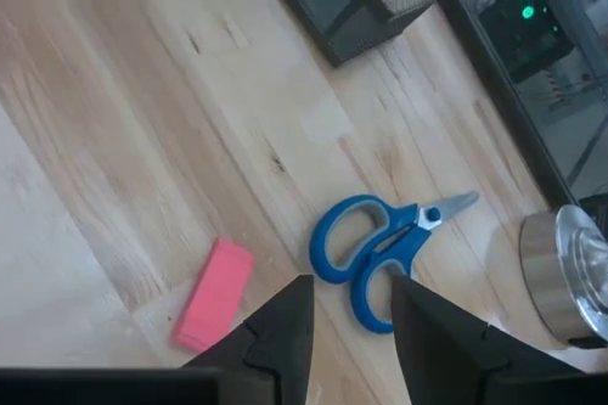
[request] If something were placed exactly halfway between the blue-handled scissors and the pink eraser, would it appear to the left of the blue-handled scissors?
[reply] Yes
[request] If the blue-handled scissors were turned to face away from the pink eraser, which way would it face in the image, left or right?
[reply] Right
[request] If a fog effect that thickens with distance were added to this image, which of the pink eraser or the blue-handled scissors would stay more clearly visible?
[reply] The pink eraser
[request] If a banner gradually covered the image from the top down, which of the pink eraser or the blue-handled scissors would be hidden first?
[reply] The blue-handled scissors
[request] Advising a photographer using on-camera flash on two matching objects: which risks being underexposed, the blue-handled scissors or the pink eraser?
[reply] The blue-handled scissors
